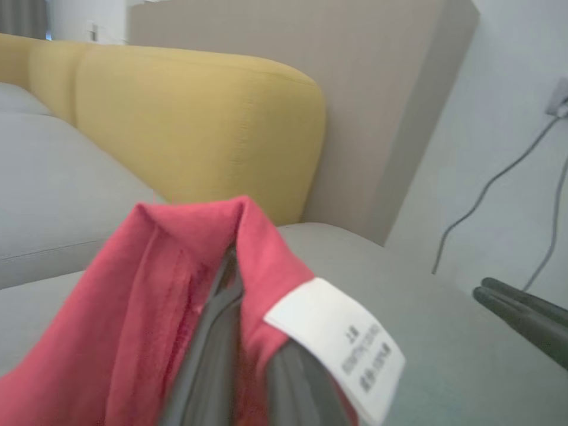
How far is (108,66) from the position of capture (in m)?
0.937

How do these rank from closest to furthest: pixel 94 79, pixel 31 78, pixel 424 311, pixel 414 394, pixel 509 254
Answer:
pixel 414 394
pixel 424 311
pixel 509 254
pixel 94 79
pixel 31 78

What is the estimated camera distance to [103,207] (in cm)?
52.6

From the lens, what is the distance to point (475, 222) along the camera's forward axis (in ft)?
2.603

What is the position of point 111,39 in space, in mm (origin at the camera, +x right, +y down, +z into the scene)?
(-1005, -1024, 1595)

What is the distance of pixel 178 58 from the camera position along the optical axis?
0.713 metres

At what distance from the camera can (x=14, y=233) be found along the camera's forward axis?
39.6 cm

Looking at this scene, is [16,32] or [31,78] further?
[16,32]

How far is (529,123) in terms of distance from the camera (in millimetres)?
697

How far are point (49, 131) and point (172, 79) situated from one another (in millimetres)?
569

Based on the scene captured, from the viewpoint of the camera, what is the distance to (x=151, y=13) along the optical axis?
4.196 ft

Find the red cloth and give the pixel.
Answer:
[147, 307]

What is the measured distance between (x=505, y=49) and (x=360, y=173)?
428 mm

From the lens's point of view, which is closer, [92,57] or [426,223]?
[426,223]

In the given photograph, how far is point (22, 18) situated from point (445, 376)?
3878 millimetres

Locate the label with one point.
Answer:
(342,342)

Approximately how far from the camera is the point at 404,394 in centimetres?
29.0

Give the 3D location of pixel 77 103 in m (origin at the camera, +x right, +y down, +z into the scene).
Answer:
(-0.930, -0.498, 1.204)

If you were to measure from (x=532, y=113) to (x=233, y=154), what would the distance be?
66.5 cm
